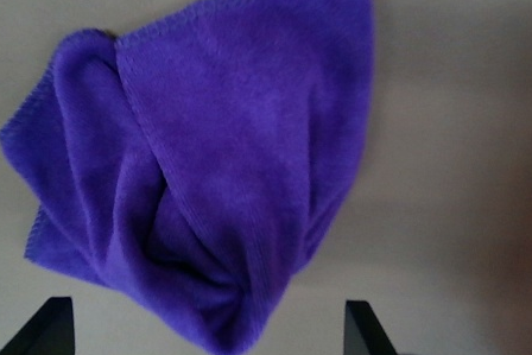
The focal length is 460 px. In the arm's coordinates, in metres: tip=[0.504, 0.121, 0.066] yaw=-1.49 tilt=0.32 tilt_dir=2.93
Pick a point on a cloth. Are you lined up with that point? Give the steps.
Cloth: pixel (187, 149)
Going straight down, the gripper lands at: (224, 256)
Gap right in the picture ≈ -0.015 m
Gap up in the picture ≈ 0.042 m
Picture right, in the arm's axes = (cos(yaw), sin(yaw)) = (cos(-1.49), sin(-1.49)) = (0.081, -0.997)
Picture up, in the arm's axes = (-sin(yaw), cos(yaw)) = (0.997, 0.081)
Move = gap right × picture right + gap up × picture up = -0.015 × (0.081, -0.997) + 0.042 × (0.997, 0.081) = (0.041, 0.018) m
New position = tip + move = (0.504, 0.121) + (0.041, 0.018) = (0.545, 0.139) m
Distance to move = √(0.041² + 0.018²) = 0.045 m
Lined up (within 0.02 m)? 0.045 ≥ 0.02, so no
